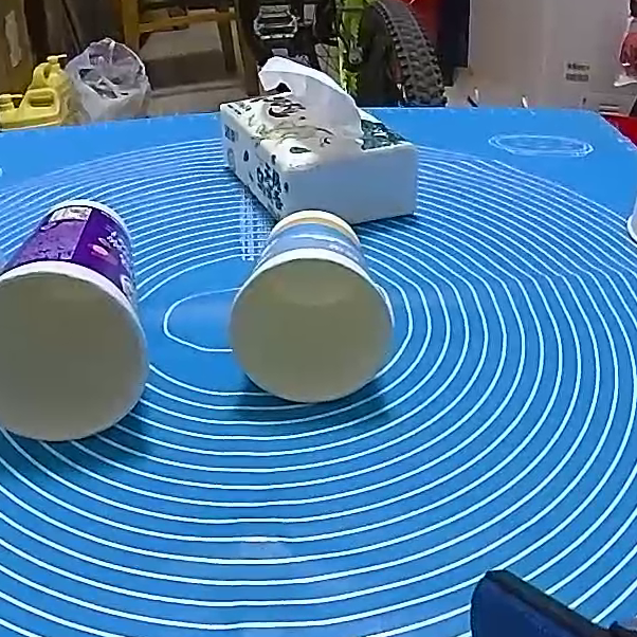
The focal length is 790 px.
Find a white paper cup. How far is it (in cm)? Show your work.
Pixel: (312, 322)
Opposite edges: (250, 276), (389, 351)
Apparent span = sqrt((389 - 250)^2 + (351 - 276)^2) = 158 px
Real span ≈ 6.7 cm
Depth = focal length * real span / apparent span = 790 * 6.7 / 158 = 33.5 cm
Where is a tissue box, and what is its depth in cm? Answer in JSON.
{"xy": [289, 164], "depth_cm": 44.8}
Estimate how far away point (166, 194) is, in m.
0.542
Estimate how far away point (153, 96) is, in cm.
210.2
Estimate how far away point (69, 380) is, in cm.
32.3
